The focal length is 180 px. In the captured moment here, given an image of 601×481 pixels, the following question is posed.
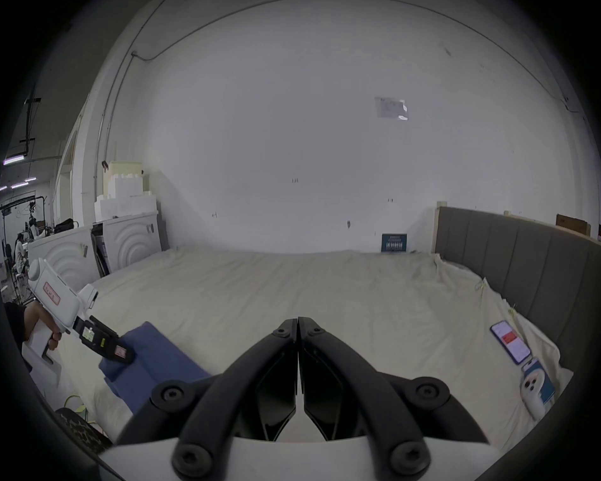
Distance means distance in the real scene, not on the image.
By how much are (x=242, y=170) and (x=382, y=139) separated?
3.147ft

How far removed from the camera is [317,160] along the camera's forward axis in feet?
3.454

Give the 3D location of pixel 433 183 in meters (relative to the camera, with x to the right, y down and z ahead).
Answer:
(0.871, -0.372, 0.933)

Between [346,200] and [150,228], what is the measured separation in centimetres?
155.6

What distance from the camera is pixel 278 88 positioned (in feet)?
3.174

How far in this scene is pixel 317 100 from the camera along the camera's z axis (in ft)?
3.121

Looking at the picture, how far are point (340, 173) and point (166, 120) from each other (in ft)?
5.661

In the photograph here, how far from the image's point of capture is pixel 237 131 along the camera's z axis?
3.581 feet

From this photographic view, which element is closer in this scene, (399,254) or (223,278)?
(223,278)

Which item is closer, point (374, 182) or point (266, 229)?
point (374, 182)

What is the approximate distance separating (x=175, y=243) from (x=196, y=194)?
1.744 ft

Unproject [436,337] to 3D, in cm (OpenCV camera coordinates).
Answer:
(34.3, 24.3, 32.4)

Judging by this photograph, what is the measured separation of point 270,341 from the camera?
0.252ft

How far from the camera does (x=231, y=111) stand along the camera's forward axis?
1060 mm

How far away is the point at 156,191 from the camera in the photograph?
1344mm

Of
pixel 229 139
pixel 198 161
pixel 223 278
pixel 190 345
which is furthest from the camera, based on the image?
pixel 198 161

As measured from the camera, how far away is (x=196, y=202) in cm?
127.6

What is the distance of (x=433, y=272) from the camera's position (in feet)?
2.143

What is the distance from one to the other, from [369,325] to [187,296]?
63.0 centimetres

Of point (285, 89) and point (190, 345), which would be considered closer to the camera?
point (190, 345)

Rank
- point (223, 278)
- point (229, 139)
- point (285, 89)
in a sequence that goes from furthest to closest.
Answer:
point (229, 139) > point (285, 89) > point (223, 278)

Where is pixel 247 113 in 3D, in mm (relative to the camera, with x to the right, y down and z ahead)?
(-380, -908, 1048)

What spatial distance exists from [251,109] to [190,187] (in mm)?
779
